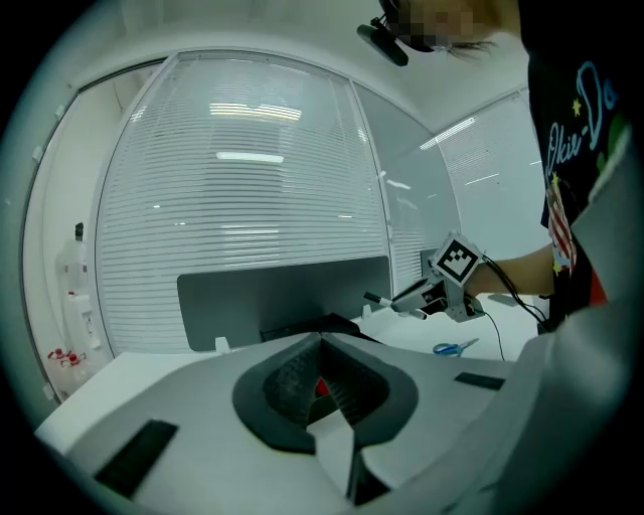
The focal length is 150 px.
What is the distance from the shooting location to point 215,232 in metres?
0.428

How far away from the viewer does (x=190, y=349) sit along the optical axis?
13.05 inches

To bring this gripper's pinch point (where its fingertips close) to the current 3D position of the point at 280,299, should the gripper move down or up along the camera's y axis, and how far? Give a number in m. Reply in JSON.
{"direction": "down", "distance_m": 0.084}

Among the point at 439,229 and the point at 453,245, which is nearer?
the point at 453,245

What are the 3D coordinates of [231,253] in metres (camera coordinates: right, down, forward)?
(-0.278, -0.004, 0.446)

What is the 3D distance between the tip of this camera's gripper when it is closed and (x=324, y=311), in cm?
43.2

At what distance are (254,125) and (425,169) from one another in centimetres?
130.3

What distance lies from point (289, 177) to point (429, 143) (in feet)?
5.668

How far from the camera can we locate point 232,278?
1.316 feet

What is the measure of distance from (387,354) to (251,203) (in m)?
0.545

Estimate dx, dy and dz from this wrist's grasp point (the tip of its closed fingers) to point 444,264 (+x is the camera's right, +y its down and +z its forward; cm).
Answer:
(20.1, -3.9, 10.2)

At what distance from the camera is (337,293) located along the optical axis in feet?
1.781

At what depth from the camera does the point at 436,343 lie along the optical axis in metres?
0.317

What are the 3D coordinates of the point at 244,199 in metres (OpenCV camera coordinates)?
(-0.256, -0.191, 0.472)

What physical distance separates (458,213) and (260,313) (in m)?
1.996

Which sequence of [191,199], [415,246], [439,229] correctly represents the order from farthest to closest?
[439,229] → [415,246] → [191,199]

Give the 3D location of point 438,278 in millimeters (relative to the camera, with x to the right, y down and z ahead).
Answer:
(215, 41, 231)

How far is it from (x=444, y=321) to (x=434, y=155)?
1.695m

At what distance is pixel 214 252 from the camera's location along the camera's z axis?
0.424 metres

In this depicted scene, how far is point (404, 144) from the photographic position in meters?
0.936

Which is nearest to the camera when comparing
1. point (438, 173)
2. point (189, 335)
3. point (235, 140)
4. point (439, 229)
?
point (189, 335)

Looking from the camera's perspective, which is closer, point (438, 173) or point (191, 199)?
point (191, 199)

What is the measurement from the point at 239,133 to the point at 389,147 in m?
0.907

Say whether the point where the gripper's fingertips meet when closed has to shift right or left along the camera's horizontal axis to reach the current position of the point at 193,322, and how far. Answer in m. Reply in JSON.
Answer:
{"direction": "left", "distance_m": 0.368}

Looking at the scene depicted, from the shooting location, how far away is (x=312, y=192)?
1.903 feet

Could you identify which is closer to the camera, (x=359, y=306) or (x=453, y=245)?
(x=453, y=245)

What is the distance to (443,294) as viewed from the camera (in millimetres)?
225
